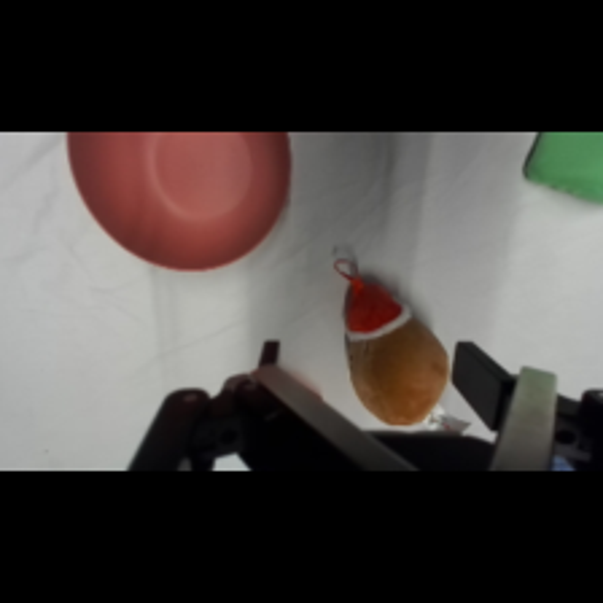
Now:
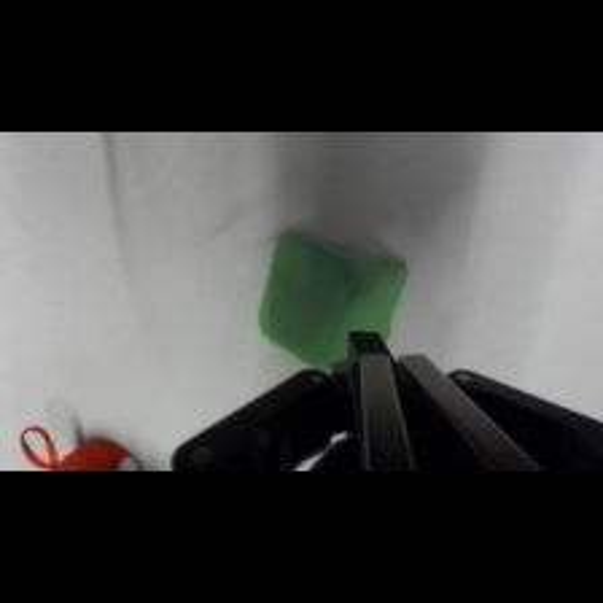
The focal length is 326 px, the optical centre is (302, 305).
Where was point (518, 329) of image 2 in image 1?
out of view
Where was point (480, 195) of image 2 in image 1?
out of view
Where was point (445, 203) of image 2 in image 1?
out of view
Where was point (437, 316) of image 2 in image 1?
out of view
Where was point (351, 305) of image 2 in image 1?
out of view
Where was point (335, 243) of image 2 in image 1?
out of view
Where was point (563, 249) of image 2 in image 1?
out of view
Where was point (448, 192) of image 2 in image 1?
out of view
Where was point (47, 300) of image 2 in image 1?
[352, 157]
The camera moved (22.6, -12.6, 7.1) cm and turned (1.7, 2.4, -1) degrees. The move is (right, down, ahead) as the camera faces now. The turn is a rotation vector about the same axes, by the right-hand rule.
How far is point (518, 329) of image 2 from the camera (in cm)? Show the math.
In image 1: out of view, so can't triangulate
Estimated depth ~ 25.9 cm
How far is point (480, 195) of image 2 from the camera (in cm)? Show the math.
In image 1: out of view, so can't triangulate
Estimated depth ~ 23.1 cm
